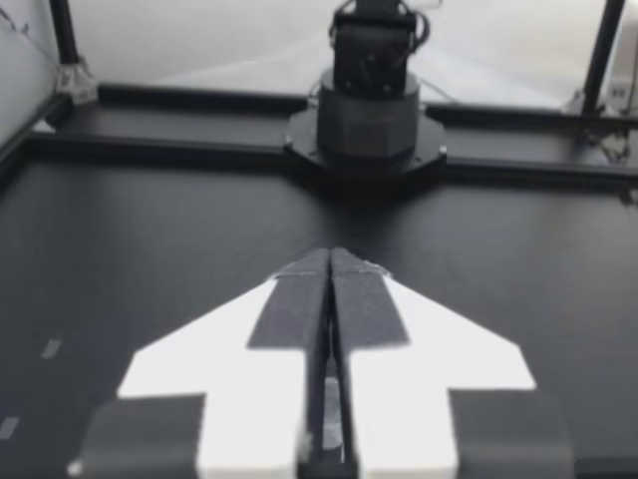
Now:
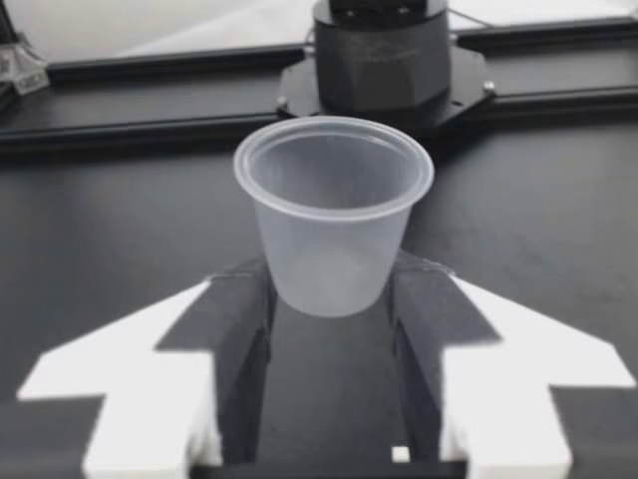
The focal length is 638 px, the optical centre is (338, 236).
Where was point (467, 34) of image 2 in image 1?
[434, 105]
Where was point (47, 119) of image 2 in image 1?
[93, 127]
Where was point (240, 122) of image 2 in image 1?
[253, 151]
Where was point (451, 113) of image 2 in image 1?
[413, 166]
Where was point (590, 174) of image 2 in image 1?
[505, 222]
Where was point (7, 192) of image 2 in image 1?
[70, 182]
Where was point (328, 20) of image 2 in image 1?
[331, 87]
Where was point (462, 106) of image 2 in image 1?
[421, 162]
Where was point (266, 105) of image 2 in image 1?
[275, 140]
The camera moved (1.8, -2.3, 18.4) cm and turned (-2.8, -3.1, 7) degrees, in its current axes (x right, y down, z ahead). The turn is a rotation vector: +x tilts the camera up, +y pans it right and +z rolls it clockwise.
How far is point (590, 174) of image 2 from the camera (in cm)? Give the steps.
Match in image 1: (505, 222)
Lens distortion: small
With the camera's turn undone = (505, 222) rotated by (2.8, 3.1, -7) degrees = (538, 168)
Parallax in x = 538 - 590 = -52 px
Pixels from centre = 538 - 338 = 200 px
Depth = (focal length × move right - pixels from centre × move ahead) / parallax = (638 × 1.8 - 200 × 18.4) / (-52) = (1148.4 - 3680) / (-52) = -2531.6 / (-52) = 48.7 cm
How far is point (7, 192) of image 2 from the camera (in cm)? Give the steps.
Match in image 1: (70, 182)
Lens distortion: small
With the camera's turn undone = (70, 182) rotated by (2.8, 3.1, -7) degrees = (102, 182)
Parallax in x = 102 - 7 = 95 px
Pixels from centre = 102 - 338 = -236 px
Depth = (focal length × move right - pixels from centre × move ahead) / parallax = (638 × 1.8 - (-236) × 18.4) / 95 = (1148.4 - (-4342.4)) / 95 = 5490.8 / 95 = 57.8 cm
